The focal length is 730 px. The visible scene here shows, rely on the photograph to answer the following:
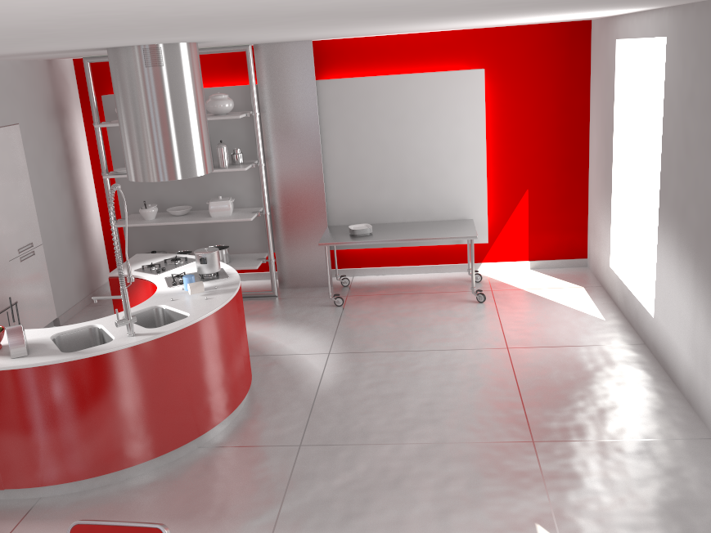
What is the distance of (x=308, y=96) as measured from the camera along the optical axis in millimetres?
7395

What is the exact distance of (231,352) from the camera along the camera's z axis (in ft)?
16.5

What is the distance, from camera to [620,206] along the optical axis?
6.81 meters

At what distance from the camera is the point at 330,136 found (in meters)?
7.57

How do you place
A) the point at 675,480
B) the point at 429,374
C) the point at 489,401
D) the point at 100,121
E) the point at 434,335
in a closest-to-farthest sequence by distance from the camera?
1. the point at 675,480
2. the point at 489,401
3. the point at 429,374
4. the point at 434,335
5. the point at 100,121

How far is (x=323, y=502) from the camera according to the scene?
4.15 meters

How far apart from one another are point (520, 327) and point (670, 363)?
1441 mm

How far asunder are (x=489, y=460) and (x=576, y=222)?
13.6 ft

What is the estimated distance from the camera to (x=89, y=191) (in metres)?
8.15

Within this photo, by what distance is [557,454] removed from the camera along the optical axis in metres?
4.44

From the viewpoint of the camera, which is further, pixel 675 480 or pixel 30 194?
pixel 30 194

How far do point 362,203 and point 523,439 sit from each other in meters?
3.71

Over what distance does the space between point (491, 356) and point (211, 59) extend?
4373mm

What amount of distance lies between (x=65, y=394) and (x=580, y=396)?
3.41 metres

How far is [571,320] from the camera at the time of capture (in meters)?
6.51

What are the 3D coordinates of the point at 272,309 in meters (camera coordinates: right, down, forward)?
(-0.85, 0.44, 7.40)

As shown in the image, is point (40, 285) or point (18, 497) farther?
point (40, 285)

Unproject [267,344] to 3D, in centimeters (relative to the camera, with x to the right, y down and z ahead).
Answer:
(-79, 70, 649)

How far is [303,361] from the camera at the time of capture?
6.07 m

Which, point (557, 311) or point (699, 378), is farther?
point (557, 311)

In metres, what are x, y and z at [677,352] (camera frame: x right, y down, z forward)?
(2.28, 0.61, 5.13)

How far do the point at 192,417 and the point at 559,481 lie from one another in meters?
2.31

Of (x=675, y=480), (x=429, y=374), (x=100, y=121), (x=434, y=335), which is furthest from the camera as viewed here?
(x=100, y=121)
